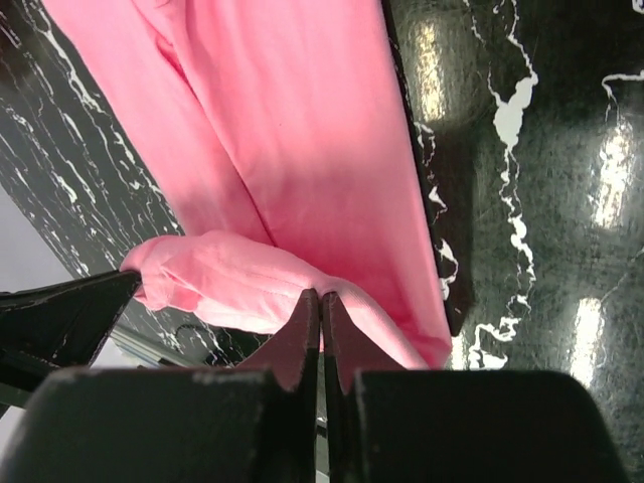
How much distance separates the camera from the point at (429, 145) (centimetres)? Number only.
18
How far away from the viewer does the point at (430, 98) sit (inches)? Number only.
7
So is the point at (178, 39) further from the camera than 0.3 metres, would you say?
No
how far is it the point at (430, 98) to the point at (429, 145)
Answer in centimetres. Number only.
2
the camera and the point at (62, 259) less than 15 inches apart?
No
